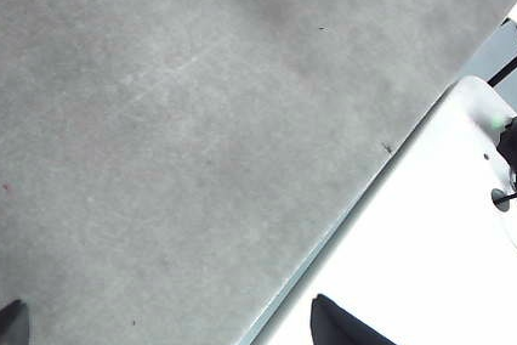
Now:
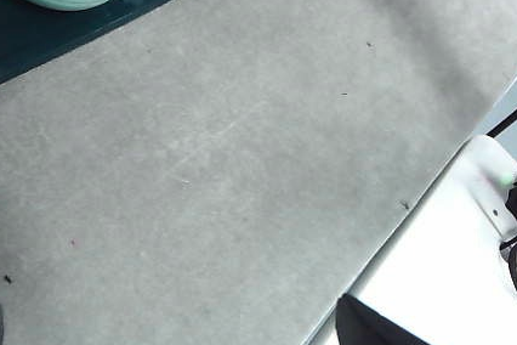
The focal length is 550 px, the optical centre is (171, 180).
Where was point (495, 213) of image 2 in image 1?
[486, 157]
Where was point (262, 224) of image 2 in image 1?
[229, 167]
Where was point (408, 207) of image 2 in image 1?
[391, 150]
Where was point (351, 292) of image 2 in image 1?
[328, 241]
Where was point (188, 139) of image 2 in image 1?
[144, 73]
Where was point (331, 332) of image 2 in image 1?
[307, 284]
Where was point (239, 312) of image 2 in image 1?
[202, 264]
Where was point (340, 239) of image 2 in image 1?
[316, 185]
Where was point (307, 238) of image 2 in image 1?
[280, 183]
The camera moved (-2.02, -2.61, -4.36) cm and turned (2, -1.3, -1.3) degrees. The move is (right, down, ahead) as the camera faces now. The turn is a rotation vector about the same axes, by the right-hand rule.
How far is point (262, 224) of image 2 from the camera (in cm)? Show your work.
Match in image 1: (229, 167)
Lens distortion: small
Corrected for the turn = (229, 167) rotated by (-2, 1.3, 1.3) degrees = (242, 188)
Parallax in y = 188 - 224 = -36 px
Pixels from centre = 188 - 180 = 8 px
Depth = (focal length * move down - pixels from centre * move ahead) / parallax = (550 * (-2.61) - 8 * (-4.36)) / (-36) = (-1435.5 - (-34.88)) / (-36) = -1400.62 / (-36) = 38.9 cm
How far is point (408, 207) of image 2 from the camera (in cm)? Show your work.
Match in image 1: (391, 150)
Lens distortion: small
Corrected for the turn = (391, 150) rotated by (-2, 1.3, 1.3) degrees = (406, 174)
Parallax in y = 174 - 207 = -33 px
Pixels from centre = 174 - 180 = -6 px
Depth = (focal length * move down - pixels from centre * move ahead) / parallax = (550 * (-2.61) - (-6) * (-4.36)) / (-33) = (-1435.5 - 26.16) / (-33) = -1461.66 / (-33) = 44.3 cm
